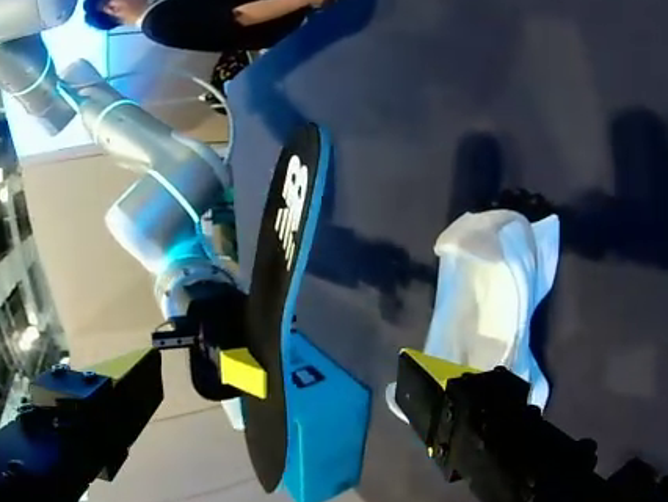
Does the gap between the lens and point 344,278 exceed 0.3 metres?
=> Yes
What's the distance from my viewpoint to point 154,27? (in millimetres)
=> Approximately 903 millimetres.
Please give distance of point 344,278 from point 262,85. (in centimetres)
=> ~48.2 centimetres
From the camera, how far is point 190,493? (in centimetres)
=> The depth is 152.9 centimetres.
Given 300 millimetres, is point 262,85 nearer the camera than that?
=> No
